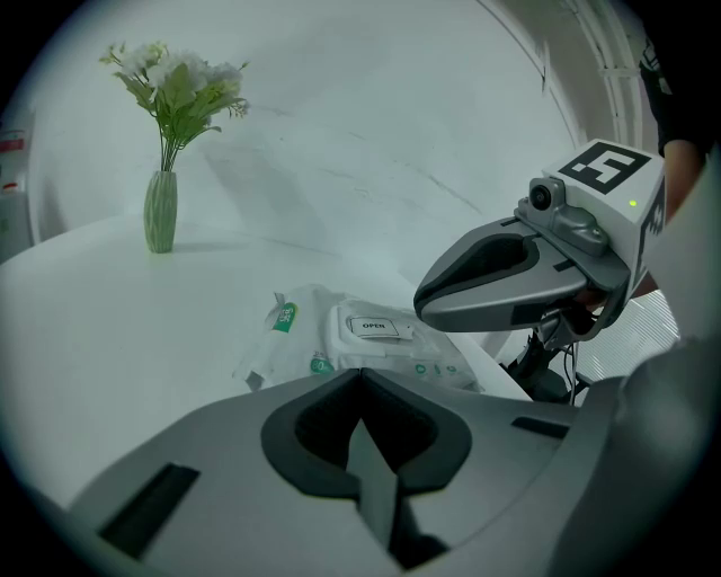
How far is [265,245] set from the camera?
1.279ft

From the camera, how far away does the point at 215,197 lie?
34.1 centimetres

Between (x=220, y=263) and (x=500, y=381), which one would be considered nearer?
(x=500, y=381)

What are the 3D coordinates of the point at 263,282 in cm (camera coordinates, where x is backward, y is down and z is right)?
(-24.1, -0.9, -15.3)

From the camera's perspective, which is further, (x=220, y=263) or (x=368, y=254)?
(x=368, y=254)

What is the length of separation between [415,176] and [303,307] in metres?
0.539

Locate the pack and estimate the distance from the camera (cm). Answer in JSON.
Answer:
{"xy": [310, 340], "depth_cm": 10.8}

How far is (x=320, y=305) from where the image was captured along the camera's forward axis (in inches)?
5.77

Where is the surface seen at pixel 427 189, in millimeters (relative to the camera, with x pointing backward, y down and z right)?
(-500, -327, 217)

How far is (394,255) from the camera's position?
580 millimetres

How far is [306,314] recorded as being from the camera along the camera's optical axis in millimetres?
130

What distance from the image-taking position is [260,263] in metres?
0.296

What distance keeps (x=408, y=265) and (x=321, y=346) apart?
1.837ft

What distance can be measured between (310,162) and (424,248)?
46.6 centimetres

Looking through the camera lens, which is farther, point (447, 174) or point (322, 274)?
point (447, 174)

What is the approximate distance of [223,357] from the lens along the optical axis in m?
0.115

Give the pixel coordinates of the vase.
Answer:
(160, 211)

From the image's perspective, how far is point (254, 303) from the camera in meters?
0.192
